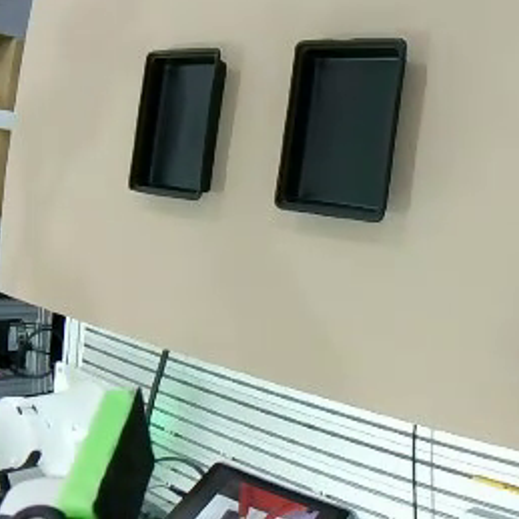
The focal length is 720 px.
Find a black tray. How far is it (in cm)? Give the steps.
Pixel: (345, 81)
Opposite edges: (287, 118), (395, 132)
Apparent size = sqrt((395 - 287)^2 + (132 - 118)^2) = 109 px
True size ≈ 12.5 cm
Depth = focal length * true size / apparent size = 720 * 12.5 / 109 = 82.6 cm
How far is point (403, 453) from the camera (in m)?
0.859
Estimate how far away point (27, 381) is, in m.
2.248
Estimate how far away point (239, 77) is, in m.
0.879
